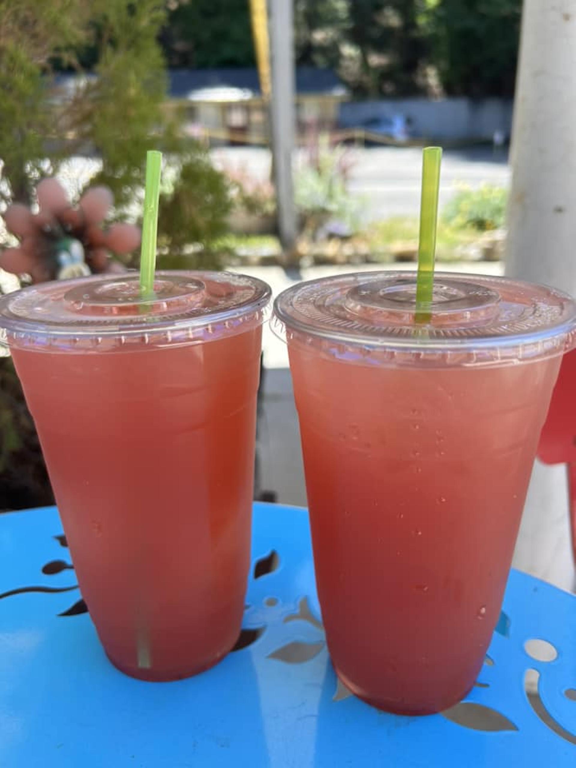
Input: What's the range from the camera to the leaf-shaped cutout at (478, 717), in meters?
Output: The depth is 0.422 meters.
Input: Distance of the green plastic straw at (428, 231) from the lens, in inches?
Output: Roughly 15.2 inches from the viewpoint.
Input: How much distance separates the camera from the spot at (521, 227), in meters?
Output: Maybe 0.592 meters.
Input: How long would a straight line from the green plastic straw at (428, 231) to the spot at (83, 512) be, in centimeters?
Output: roughly 16.9 centimeters
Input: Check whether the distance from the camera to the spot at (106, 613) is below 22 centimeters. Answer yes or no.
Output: No.
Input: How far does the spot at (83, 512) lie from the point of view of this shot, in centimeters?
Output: It's 41.8 centimeters away.
